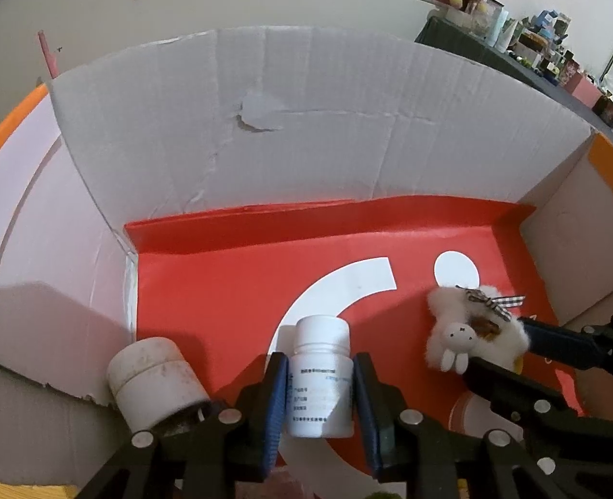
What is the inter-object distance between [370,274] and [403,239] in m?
0.04

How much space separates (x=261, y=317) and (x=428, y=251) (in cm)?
10.7

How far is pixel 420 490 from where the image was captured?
0.04m

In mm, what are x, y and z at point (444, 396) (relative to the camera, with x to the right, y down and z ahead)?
(70, 73, 124)

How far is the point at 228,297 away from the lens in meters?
0.14

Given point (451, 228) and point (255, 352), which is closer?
point (255, 352)

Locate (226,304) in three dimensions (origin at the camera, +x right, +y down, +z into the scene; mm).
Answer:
(-39, 26, 139)

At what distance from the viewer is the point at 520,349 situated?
106mm

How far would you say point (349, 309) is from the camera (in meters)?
0.14

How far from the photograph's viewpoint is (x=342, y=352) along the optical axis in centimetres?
11.3

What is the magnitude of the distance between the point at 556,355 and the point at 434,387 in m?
0.07

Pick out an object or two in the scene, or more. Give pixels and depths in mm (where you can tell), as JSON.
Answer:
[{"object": "white jar", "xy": [151, 381]}, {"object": "open cardboard box", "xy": [320, 135]}, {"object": "bunny", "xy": [459, 338], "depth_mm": 112}, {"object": "white pill bottle", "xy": [320, 386], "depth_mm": 101}]

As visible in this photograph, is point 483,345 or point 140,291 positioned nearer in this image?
point 483,345

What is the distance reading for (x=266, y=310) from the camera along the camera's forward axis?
14.0 centimetres

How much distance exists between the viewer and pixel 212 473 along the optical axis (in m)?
0.05

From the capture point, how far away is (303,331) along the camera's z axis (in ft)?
0.39

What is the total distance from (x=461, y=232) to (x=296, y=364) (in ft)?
0.48

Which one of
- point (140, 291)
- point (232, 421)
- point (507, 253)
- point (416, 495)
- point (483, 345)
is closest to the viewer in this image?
point (416, 495)
